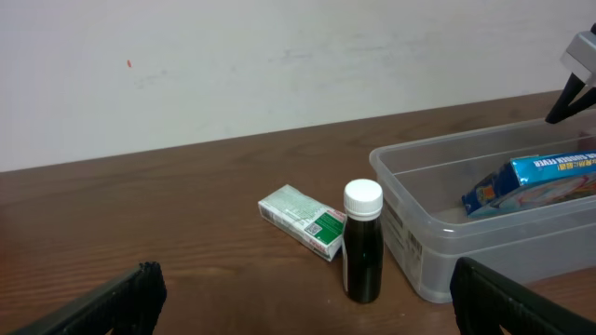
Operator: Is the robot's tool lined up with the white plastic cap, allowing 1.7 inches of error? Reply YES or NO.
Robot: NO
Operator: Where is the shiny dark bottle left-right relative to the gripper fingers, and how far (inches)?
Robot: right: 2.0 inches
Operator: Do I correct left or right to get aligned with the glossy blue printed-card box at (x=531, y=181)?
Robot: right
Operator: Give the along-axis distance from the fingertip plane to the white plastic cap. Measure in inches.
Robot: about 4.8 inches
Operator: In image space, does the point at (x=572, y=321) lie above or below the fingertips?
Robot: below
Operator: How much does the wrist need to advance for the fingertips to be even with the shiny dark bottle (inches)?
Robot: about 4.6 inches
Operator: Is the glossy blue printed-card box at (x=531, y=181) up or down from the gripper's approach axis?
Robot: down
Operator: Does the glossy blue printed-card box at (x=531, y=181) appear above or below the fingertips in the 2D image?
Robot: above
